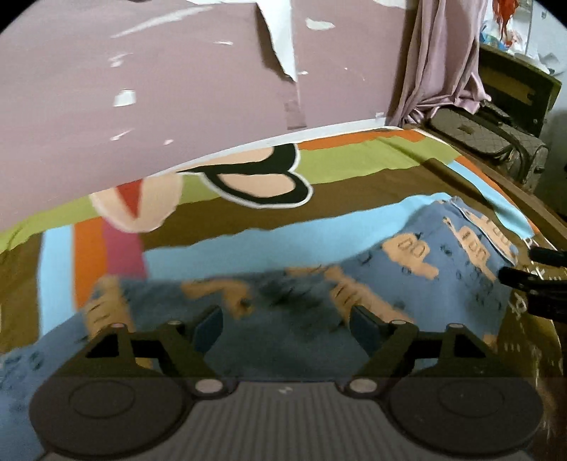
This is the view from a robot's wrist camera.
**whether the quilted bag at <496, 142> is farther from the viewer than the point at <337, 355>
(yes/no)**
Yes

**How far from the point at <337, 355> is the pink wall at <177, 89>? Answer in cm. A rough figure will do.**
37 cm

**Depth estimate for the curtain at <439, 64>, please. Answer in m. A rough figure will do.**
0.44 m

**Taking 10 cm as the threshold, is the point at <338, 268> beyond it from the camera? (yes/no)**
Yes

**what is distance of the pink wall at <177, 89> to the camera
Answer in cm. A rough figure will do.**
30 cm

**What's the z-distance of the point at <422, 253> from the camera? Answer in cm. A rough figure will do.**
24 cm

